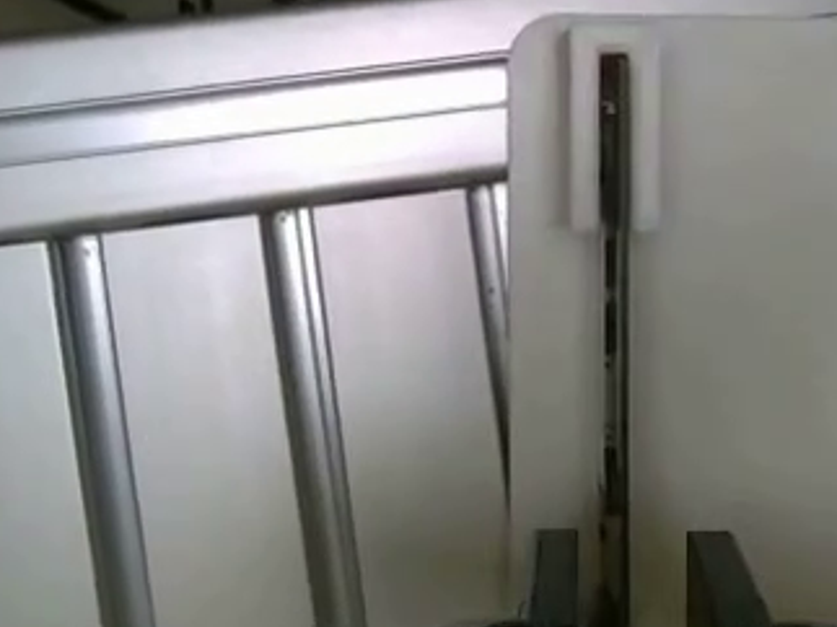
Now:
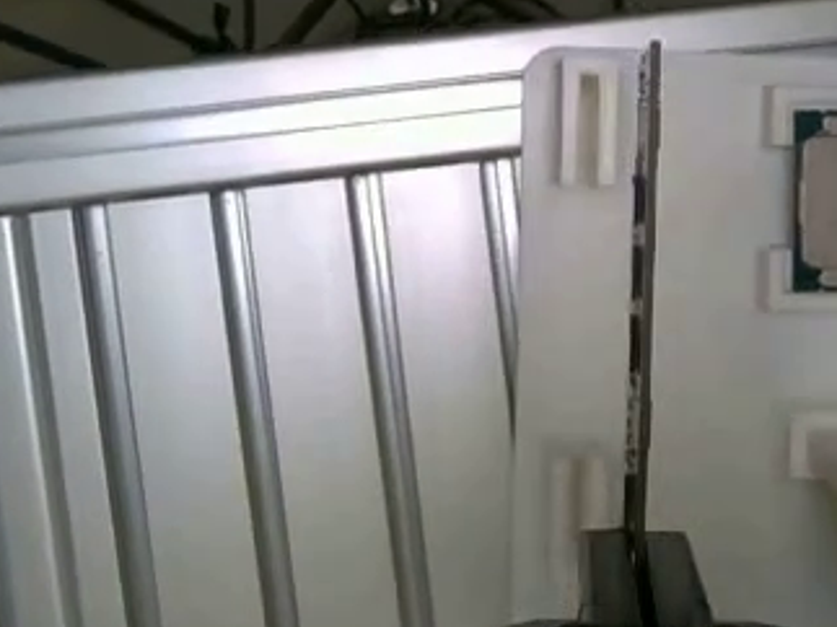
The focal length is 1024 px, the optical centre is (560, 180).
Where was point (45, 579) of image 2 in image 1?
out of view
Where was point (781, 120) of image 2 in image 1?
out of view
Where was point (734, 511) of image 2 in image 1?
out of view
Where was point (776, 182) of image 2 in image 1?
out of view
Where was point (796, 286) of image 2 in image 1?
out of view
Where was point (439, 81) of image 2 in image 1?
[388, 63]
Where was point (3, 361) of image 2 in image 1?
out of view
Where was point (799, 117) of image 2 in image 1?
out of view
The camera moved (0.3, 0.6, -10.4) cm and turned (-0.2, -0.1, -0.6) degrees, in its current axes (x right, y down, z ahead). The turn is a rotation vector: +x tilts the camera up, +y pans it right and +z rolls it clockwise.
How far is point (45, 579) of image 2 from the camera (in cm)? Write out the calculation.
Same point in image 1: out of view, so can't triangulate
Depth ~ 29.3 cm
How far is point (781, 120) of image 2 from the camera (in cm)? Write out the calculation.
Same point in image 1: out of view, so can't triangulate
Depth ~ 28.8 cm
